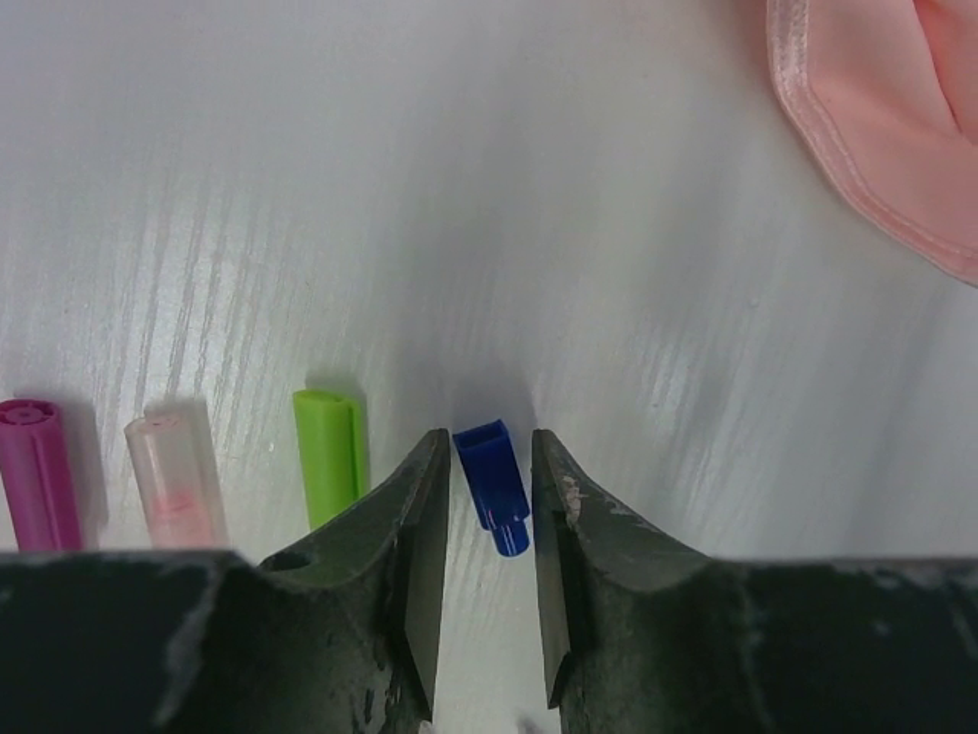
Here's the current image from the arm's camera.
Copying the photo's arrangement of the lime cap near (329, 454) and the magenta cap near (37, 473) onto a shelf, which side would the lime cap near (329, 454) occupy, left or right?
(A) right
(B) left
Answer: (A)
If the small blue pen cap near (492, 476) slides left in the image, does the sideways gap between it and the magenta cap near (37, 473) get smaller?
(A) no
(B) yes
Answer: (B)
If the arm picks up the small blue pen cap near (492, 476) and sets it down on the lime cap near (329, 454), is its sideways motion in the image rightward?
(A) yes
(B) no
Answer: (B)
